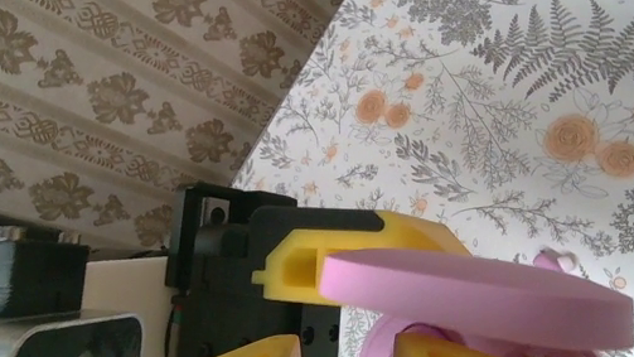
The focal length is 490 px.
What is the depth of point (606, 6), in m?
0.406
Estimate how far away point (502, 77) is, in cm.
44.8
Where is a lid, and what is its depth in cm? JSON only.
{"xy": [465, 294], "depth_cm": 7.8}
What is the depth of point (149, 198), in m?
0.671
